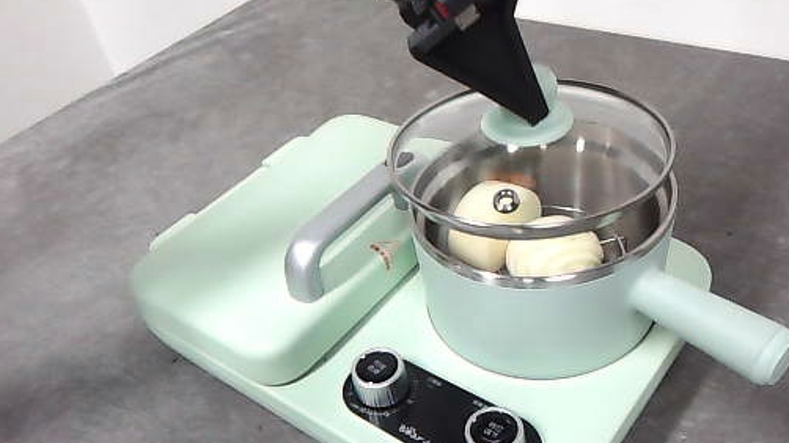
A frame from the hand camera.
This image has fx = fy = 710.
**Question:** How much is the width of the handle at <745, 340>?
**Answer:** Best guess: 0.027 m.

